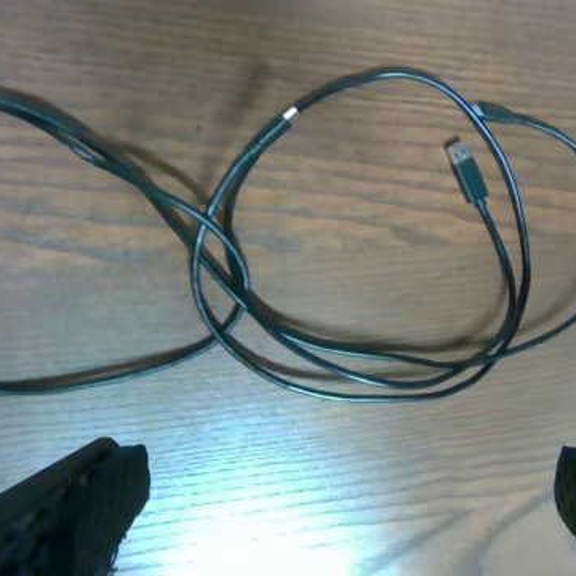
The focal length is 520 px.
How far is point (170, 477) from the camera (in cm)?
28.5
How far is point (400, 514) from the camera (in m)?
0.333
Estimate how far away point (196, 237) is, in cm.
27.6
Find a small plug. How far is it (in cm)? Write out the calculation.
Pixel: (458, 152)
Opposite edges: (452, 139), (480, 204)
Size in pixels = √((480 - 452)² + (204 - 139)²) = 71 px
Actual size ≈ 4.5 cm
Depth = focal length × actual size / size in pixels = 520 × 4.5 / 71 = 33.0 cm
